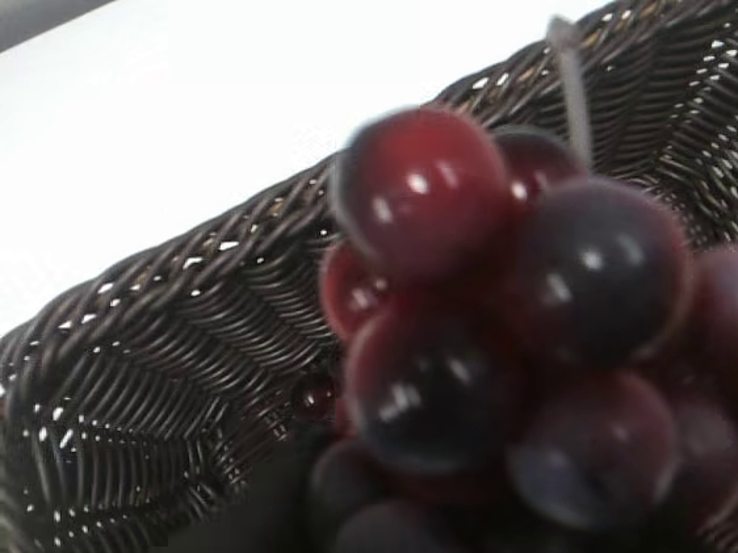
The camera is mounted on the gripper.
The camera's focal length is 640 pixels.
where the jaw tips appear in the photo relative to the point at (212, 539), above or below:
above
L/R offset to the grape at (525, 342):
0.5 inches right
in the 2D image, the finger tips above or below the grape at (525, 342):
below
